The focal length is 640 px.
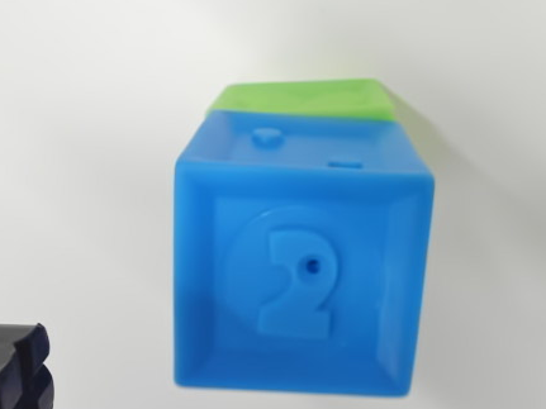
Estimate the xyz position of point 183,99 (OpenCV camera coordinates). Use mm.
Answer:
(-32, -38, 233)

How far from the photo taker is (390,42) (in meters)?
0.221

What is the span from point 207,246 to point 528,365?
0.593 ft

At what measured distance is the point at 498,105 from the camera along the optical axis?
0.226 m

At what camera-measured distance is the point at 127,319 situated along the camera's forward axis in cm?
26.3

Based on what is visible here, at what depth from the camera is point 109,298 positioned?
26.0 cm

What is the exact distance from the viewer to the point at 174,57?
22.8 cm

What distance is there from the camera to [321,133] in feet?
0.517

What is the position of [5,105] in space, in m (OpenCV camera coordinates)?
(-0.095, -0.036, 0.238)

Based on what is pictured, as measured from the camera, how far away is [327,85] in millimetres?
217

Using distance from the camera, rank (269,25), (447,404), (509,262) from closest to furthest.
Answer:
(269,25)
(509,262)
(447,404)

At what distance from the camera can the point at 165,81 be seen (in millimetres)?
231

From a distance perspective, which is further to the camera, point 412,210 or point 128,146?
point 128,146

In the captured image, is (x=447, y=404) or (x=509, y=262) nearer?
(x=509, y=262)

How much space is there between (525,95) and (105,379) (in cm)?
19.9

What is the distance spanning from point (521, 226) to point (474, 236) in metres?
0.018

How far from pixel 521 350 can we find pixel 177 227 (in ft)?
0.596

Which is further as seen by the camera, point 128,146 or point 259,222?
point 128,146

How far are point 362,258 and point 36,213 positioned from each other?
0.522 ft

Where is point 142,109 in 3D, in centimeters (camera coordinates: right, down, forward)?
(-4.7, -3.4, 23.5)

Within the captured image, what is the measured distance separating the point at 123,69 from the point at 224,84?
0.036 metres

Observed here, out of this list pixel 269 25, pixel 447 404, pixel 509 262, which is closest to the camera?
pixel 269 25

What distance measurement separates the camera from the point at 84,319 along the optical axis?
0.264 m
